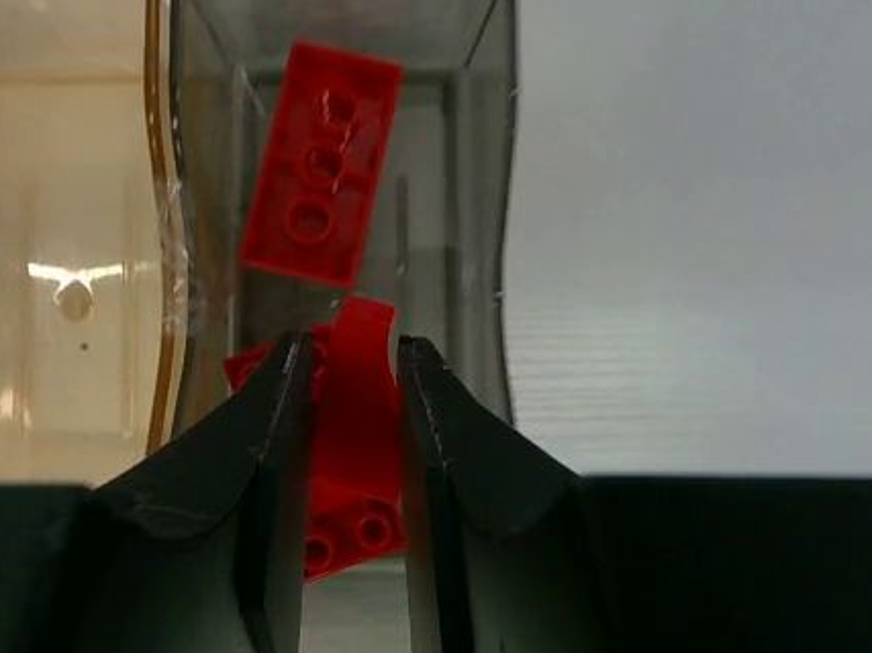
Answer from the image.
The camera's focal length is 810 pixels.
- What forward advance puts the fingertips level with the red lego seen at [327, 141]?
- 0.083 metres.
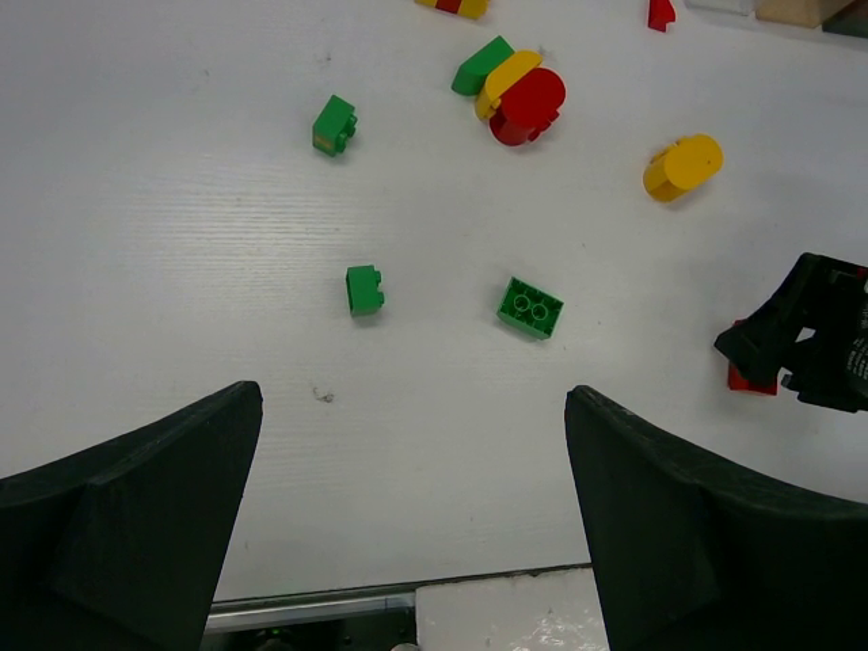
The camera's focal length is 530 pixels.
- What forward advance puts the fingertips level with the yellow lego seen at [688, 162]?
- 0.316 metres.
